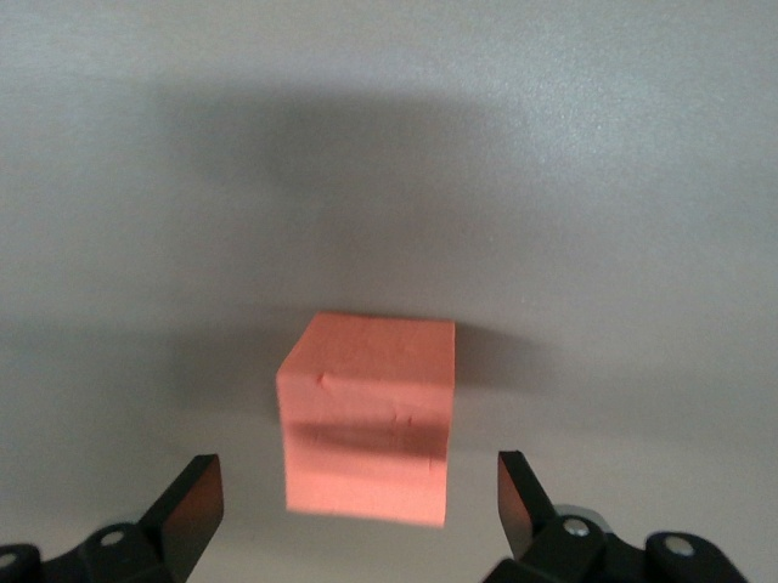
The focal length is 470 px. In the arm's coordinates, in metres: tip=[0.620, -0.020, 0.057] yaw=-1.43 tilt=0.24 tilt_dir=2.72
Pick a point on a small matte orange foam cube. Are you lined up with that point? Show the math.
Small matte orange foam cube: at (366, 383)
Going straight down, the gripper lands at: (366, 446)
Gap right in the picture: about 0.001 m
Gap up in the picture: about 0.025 m
Picture right, in the arm's axes = (cos(yaw), sin(yaw)) = (cos(-1.43), sin(-1.43)) = (0.140, -0.990)
Picture up, in the arm's axes = (-sin(yaw), cos(yaw)) = (0.990, 0.140)
Move = gap right * picture right + gap up * picture up = 0.001 * (0.140, -0.990) + 0.025 * (0.990, 0.140) = (0.025, 0.003) m
New position = tip + move = (0.620, -0.020) + (0.025, 0.003) = (0.645, -0.017) m
Distance to move = sqrt(0.025^2 + 0.003^2) = 0.025 m
Lined up (within 0.02 m)? 0.025 >= 0.02, so no
